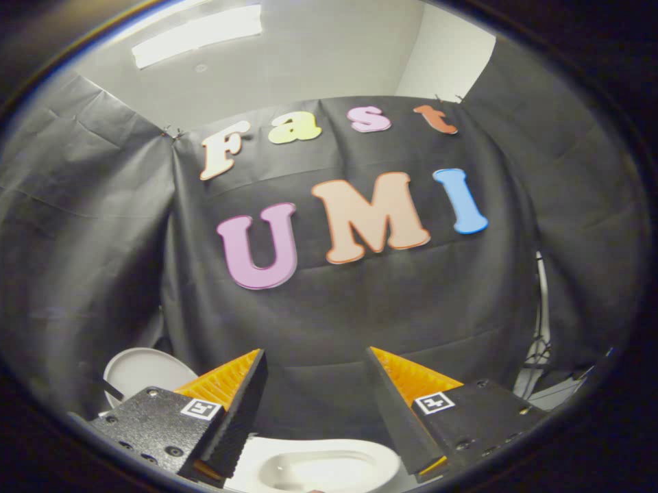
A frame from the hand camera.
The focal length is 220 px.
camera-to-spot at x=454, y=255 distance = 25.3 inches
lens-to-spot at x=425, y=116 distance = 35.1 inches
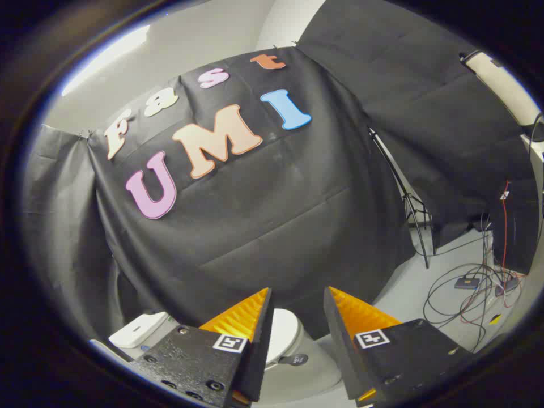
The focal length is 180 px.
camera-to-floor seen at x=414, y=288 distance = 20.7 inches
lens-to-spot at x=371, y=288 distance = 27.6 inches
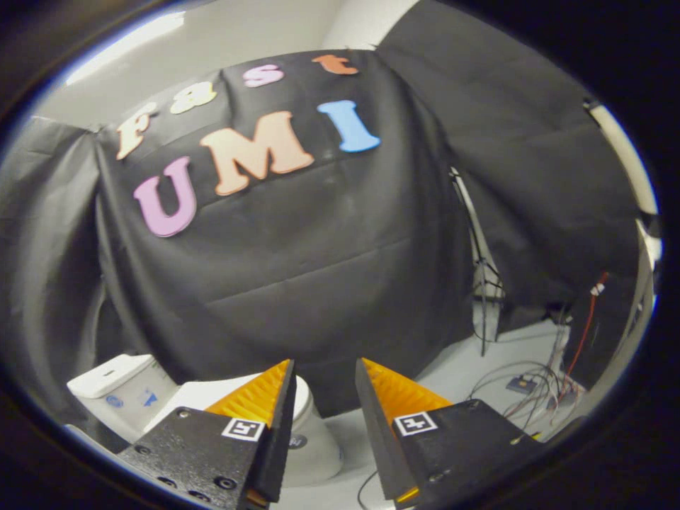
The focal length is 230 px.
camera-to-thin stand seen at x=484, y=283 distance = 35.8 inches
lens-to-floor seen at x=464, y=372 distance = 24.9 inches
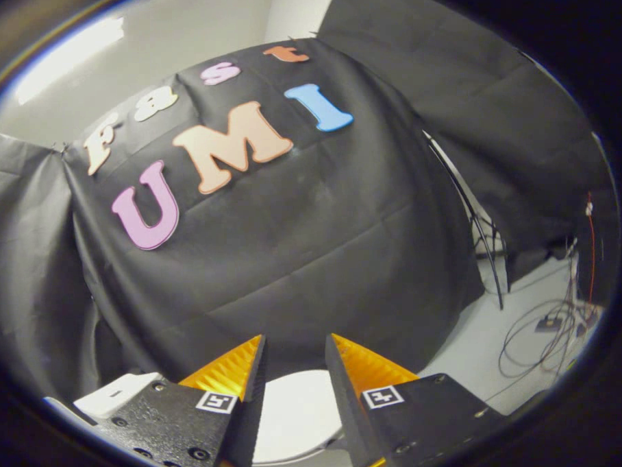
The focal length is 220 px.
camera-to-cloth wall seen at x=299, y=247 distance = 24.3 inches
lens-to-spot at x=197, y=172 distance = 25.1 inches
